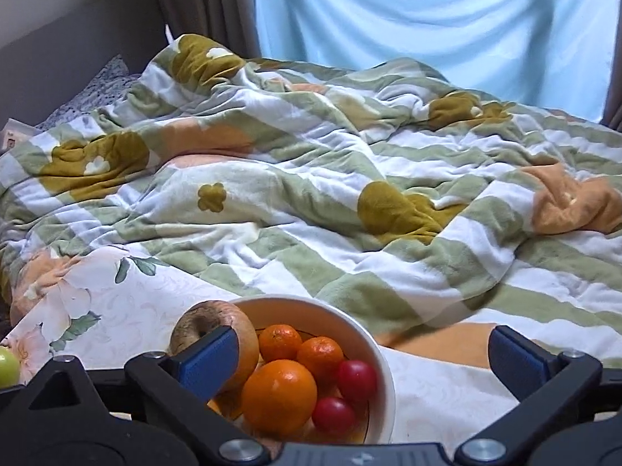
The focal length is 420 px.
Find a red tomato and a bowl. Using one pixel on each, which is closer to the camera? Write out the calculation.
Red tomato: pixel (356, 378), depth ≈ 28.6 cm
Bowl: pixel (313, 318), depth ≈ 34.2 cm
Compare the depths: 28.6 < 34.2
Closer to the camera: red tomato
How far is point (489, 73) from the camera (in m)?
1.285
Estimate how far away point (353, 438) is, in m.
0.274
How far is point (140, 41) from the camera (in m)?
1.346
